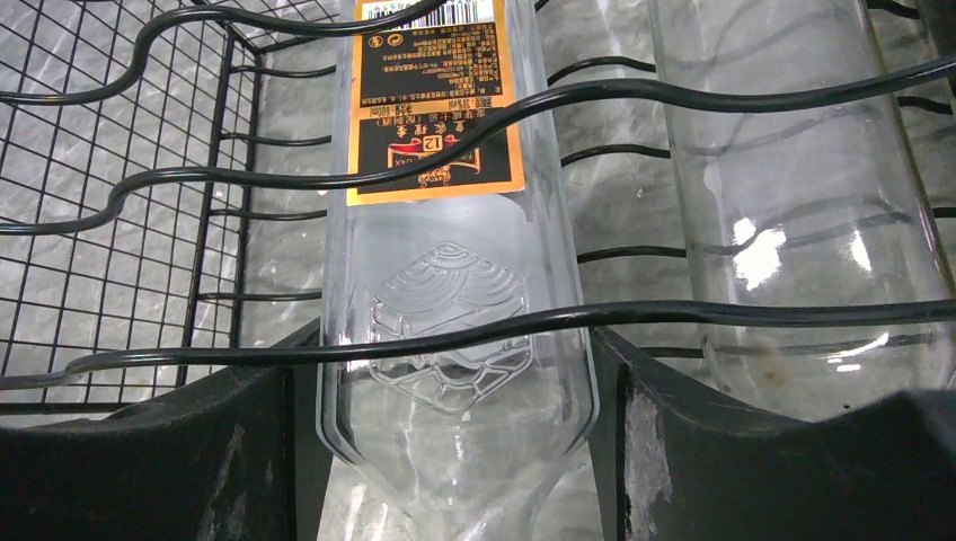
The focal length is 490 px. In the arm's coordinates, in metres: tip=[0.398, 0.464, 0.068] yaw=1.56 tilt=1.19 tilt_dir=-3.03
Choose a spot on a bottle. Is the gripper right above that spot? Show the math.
Bottle: at (456, 425)
Where the gripper would land: (467, 329)
Offset right in the image ≈ 0.010 m, ignoring height (the point only appears left of the landing spot because of the viewpoint)
Offset up in the image ≈ -0.027 m
Image right, in the arm's axes = (cos(yaw), sin(yaw)) = (cos(1.56), sin(1.56)) = (0.011, 1.000)
Image up, in the arm's axes = (-sin(yaw), cos(yaw)) = (-1.000, 0.011)
Move = offset right × image right + offset up × image up = 0.010 × (0.011, 1.000) + (-0.027) × (-1.000, 0.011) = (0.027, 0.010) m
Target = tip + move = (0.398, 0.464) + (0.027, 0.010) = (0.425, 0.474) m
Length of the move = √(0.027² + 0.010²) = 0.029 m
Lined up (within 0.02 m)? 0.029 ≥ 0.02, so no
